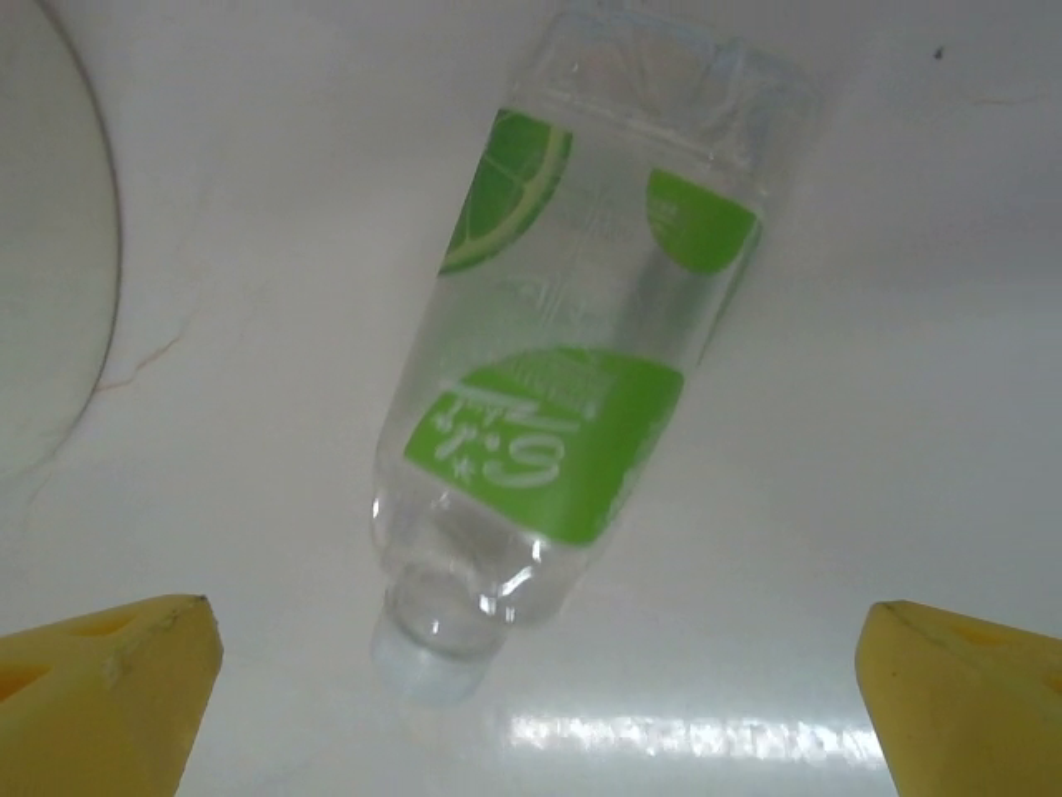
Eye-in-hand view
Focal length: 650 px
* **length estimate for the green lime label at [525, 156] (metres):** 0.026
